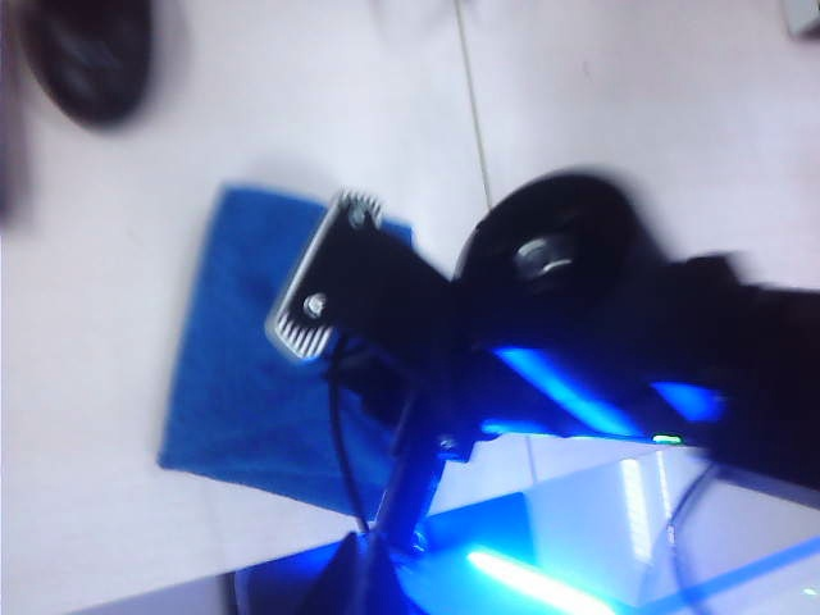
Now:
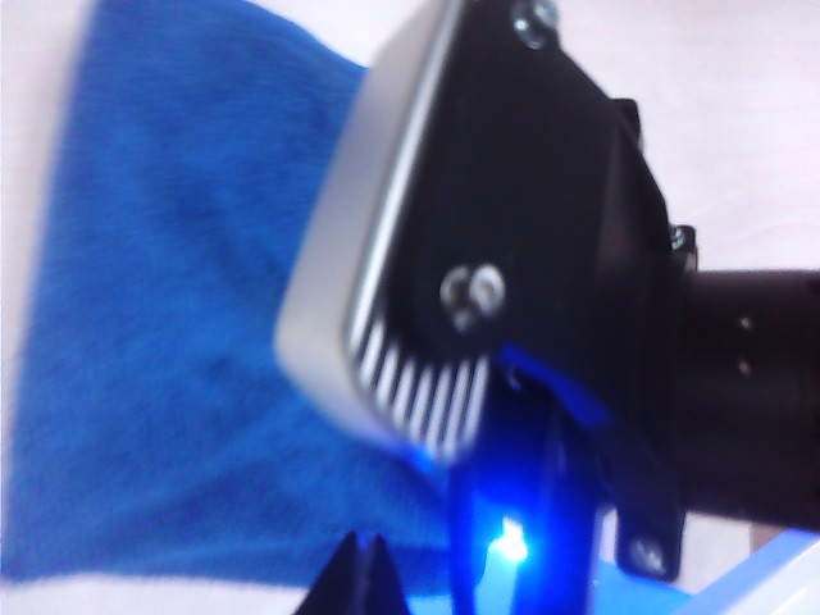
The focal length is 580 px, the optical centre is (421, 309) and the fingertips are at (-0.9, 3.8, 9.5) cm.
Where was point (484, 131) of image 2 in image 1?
[334, 255]
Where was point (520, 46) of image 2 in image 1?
[350, 228]
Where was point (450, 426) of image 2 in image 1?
[309, 349]
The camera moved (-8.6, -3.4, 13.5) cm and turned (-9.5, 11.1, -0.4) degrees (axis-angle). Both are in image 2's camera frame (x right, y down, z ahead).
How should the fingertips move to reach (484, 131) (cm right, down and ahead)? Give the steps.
Match in image 1: (334, 255)
Lens distortion: small
Without the rotation = (334, 255) rotated by (9.5, -11.1, 0.4) degrees = (210, 149)
Parallax in x = 210 - 484 = -274 px
Pixels from centre = 210 - 421 = -211 px
Depth = (focal length * move right - pixels from centre * move ahead) / parallax = (580 * (-8.6) - (-211) * 13.5) / (-274) = (-4988 - (-2848.5)) / (-274) = -2139.5 / (-274) = 7.8 cm
Right of the camera = (x - centre x) * depth / focal length = (484 - 421) * 7.8 / 580 = 0.8 cm
Down from the camera = (y - centre y) * depth / focal length = (131 - 309) * 7.8 / 580 = -2.4 cm
Offset = (right, down, depth) - fingertips = (0.8, -2.4, 7.8) - (-0.9, 3.8, 9.5) = (1.7, -6.2, -1.7) cm
Would the fingertips close on that exact spot? no
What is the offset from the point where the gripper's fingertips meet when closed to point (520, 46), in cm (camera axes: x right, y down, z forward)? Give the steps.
Match in image 1: (350, 228)
Lens distortion: small
Without the rotation = (350, 228) rotated by (9.5, -11.1, 0.4) degrees = (227, 119)
Parallax in x = 227 - 520 = -293 px
Pixels from centre = 227 - 421 = -194 px
Depth = (focal length * move right - pixels from centre * move ahead) / parallax = (580 * (-8.6) - (-194) * 13.5) / (-293) = (-4988 - (-2619)) / (-293) = -2369 / (-293) = 8.1 cm
Right of the camera = (x - centre x) * depth / focal length = (520 - 421) * 8.1 / 580 = 1.4 cm
Down from the camera = (y - centre y) * depth / focal length = (46 - 309) * 8.1 / 580 = -3.7 cm
Offset = (right, down, depth) - fingertips = (1.4, -3.7, 8.1) - (-0.9, 3.8, 9.5) = (2.3, -7.5, -1.4) cm
Would the fingertips close on that exact spot? no
